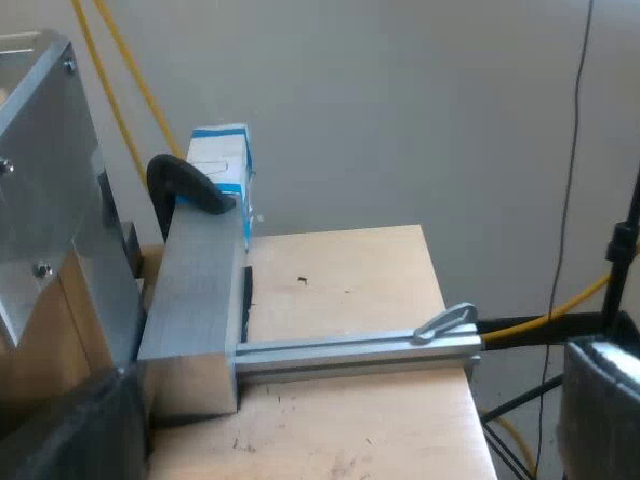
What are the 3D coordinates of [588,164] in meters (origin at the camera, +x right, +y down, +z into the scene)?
(0.551, -0.154, 1.355)

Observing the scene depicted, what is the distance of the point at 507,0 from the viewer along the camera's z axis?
1141mm

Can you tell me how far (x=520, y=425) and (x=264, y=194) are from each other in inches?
33.68

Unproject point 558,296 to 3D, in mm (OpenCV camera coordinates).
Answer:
(559, 133, 1540)

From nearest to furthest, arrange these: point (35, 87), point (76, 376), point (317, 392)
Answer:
point (35, 87) < point (76, 376) < point (317, 392)

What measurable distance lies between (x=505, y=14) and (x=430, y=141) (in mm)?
258

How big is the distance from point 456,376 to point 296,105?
69.3 cm

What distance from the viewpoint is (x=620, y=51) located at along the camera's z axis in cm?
122.2

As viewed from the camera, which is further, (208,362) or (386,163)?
(386,163)

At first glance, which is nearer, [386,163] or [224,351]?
[224,351]

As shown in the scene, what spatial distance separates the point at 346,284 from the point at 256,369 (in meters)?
0.186

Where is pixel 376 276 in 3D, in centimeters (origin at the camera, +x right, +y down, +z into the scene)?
(6.9, 4.4, 80.3)

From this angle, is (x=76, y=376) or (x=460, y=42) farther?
(x=460, y=42)

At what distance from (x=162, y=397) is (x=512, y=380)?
132.7cm

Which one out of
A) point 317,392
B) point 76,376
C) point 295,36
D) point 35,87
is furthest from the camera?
point 295,36

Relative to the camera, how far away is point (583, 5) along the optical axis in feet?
3.815

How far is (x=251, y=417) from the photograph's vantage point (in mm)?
627

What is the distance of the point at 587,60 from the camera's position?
4.022 feet

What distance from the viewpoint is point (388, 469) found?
0.567m

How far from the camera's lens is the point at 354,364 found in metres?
0.656

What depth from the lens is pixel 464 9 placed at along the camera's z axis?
1141 mm

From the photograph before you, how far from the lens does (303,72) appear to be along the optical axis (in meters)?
1.169

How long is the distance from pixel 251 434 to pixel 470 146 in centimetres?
85.5
